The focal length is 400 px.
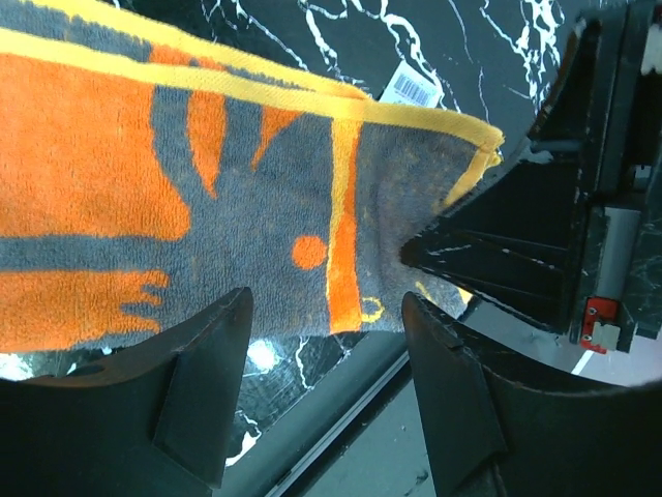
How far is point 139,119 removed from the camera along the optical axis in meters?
0.160

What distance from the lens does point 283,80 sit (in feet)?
0.625

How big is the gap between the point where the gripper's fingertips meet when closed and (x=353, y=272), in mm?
64

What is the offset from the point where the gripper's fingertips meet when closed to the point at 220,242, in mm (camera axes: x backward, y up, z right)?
(-27, 23, -47)

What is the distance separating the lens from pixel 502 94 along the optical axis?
10.97 inches

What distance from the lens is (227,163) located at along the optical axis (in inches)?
6.99

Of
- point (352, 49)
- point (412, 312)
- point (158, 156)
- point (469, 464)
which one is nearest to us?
point (469, 464)

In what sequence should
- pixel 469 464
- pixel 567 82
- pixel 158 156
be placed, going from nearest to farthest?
pixel 469 464 < pixel 567 82 < pixel 158 156

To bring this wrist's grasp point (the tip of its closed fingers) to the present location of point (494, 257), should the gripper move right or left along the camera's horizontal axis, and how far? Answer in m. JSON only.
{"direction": "right", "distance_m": 0.065}

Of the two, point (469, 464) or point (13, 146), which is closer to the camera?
point (469, 464)

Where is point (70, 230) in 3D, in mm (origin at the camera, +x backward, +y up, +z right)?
(-150, 8, -98)

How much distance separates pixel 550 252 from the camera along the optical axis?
136 millimetres

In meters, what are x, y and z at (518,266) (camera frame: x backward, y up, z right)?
(-0.148, -0.005, 0.068)

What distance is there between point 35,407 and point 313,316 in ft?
0.527

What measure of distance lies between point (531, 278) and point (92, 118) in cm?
17.4

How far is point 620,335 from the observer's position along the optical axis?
0.389 feet

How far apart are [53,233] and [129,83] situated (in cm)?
6.5

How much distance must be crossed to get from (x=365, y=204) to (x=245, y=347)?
4.02 inches

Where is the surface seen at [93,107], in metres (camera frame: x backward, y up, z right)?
(-0.153, 0.056, -0.092)

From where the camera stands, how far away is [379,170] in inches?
8.23

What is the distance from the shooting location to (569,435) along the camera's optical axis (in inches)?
2.03

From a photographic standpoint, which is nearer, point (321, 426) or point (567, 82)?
point (567, 82)

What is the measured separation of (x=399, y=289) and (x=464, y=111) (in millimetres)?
132

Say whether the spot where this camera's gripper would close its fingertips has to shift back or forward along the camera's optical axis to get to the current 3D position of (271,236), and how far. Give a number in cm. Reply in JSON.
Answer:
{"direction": "forward", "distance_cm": 4.0}

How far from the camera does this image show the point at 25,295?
14.1 centimetres

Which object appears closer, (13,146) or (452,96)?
(13,146)

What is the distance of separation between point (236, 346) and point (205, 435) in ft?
0.109
